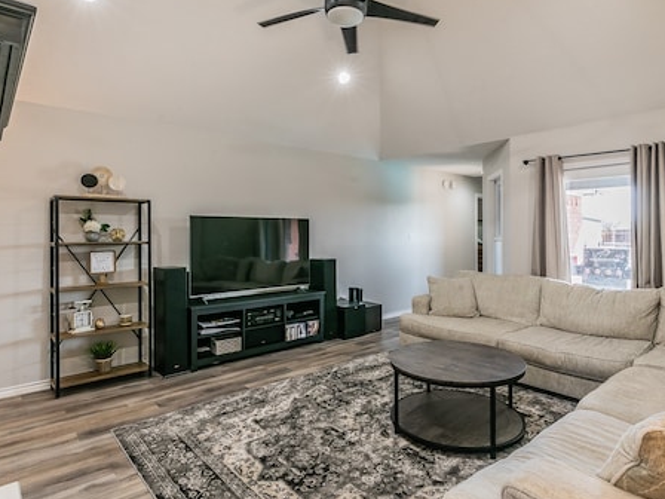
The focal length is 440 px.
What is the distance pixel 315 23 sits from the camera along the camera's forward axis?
13.3 ft

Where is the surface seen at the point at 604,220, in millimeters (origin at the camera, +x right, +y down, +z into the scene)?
(2762, -297, 4228)

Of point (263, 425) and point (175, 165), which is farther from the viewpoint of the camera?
point (175, 165)

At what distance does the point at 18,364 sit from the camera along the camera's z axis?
3905 mm

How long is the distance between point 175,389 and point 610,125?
4.57m

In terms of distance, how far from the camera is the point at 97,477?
255cm

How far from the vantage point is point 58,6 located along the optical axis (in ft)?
10.8

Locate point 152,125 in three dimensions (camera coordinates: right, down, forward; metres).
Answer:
(-1.79, -1.25, 4.46)

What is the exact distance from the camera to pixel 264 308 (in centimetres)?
485

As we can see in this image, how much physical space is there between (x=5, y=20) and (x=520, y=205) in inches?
183

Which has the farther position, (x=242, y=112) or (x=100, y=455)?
(x=242, y=112)

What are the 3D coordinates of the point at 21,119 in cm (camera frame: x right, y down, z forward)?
(-260, -110, 383)

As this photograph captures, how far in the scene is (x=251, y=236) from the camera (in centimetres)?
487

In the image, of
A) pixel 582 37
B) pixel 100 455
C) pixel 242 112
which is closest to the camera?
pixel 100 455

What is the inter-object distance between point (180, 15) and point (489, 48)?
2.71 meters

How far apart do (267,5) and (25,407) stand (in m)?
3.78

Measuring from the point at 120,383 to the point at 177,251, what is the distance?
135 centimetres

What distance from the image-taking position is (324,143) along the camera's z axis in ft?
18.5

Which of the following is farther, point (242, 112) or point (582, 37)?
point (242, 112)

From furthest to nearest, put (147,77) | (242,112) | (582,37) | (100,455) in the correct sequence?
(242,112) > (147,77) > (582,37) > (100,455)

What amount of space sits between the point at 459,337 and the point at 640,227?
6.24 feet

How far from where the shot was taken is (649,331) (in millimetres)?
3285

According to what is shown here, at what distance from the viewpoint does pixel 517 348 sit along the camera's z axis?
3.44 metres
